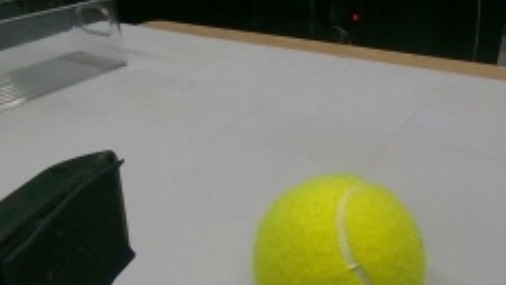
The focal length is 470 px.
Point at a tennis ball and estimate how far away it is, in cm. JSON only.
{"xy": [339, 264], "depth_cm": 15.1}
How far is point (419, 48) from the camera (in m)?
1.82
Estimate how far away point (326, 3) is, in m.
1.94
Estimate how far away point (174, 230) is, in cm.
25.3
